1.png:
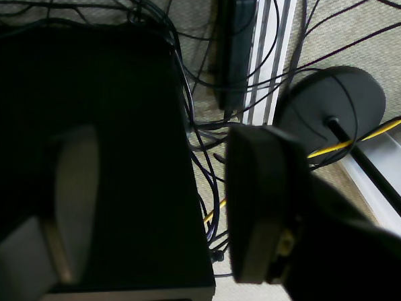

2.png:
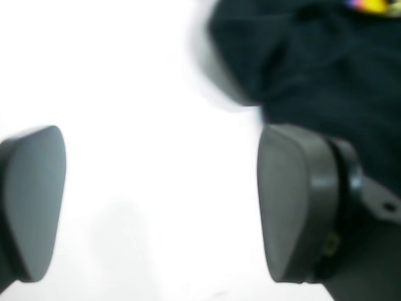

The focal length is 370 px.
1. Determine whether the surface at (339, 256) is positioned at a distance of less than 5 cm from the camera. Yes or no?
no
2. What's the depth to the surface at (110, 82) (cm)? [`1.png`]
42.7 cm
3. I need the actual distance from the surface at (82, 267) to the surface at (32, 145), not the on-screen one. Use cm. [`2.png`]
13.4 cm
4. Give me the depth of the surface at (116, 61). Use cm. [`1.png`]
47.2 cm
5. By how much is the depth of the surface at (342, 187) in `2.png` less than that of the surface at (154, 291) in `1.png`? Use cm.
15.2 cm
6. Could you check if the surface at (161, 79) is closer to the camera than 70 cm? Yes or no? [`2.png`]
yes
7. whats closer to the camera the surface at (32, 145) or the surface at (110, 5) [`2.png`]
the surface at (32, 145)
